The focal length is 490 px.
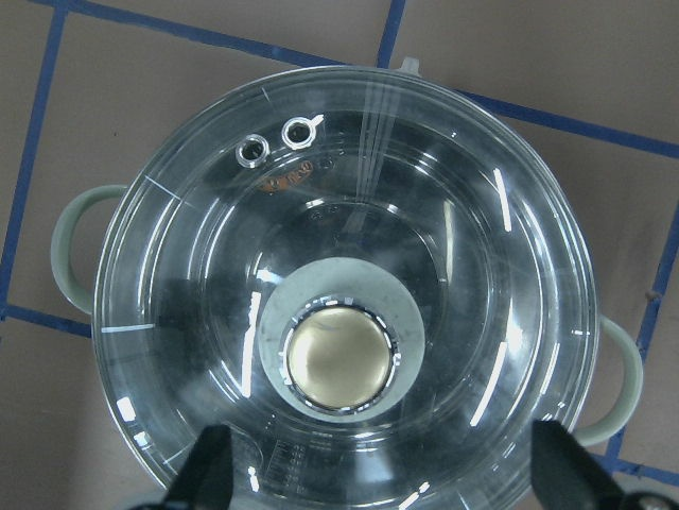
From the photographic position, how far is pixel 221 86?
36.6cm

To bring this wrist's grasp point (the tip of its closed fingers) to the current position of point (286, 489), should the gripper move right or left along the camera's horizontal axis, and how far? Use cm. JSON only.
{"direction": "left", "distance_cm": 4.1}

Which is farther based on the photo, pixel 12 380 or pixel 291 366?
pixel 12 380

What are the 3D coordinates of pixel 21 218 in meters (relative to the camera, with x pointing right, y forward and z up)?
(-0.246, 0.379, 0.028)

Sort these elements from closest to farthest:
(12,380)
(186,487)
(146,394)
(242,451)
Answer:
(186,487)
(146,394)
(242,451)
(12,380)

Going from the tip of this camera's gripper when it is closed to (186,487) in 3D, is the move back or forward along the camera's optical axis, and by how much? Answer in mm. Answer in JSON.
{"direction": "back", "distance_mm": 47}

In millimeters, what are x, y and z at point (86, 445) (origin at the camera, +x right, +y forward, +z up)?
(-201, 387, -150)

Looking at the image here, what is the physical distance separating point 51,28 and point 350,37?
225 millimetres

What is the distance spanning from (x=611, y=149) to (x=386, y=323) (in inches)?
10.71

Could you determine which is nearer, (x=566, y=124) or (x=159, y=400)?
(x=159, y=400)

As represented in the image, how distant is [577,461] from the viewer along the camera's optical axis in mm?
118

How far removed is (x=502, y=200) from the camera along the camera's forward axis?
24.8 centimetres

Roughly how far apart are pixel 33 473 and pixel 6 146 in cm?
25.8

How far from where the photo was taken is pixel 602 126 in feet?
1.171

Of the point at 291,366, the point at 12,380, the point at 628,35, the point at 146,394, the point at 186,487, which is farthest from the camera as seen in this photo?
the point at 12,380

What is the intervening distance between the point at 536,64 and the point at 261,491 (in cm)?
33.4

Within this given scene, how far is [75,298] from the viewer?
9.99 inches

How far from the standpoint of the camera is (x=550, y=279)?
245 mm

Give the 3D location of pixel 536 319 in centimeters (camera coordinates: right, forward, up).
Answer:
(10.0, 25.4, -3.3)

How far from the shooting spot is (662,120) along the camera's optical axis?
0.356m

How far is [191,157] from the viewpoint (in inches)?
9.38

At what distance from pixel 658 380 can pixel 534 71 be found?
0.812 feet

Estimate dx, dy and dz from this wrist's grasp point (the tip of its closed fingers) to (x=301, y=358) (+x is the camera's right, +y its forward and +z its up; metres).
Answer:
(-0.026, 0.019, 0.020)

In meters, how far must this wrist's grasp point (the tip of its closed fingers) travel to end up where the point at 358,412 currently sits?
0.023

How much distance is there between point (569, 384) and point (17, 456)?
0.410 m

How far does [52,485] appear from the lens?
15.35 inches
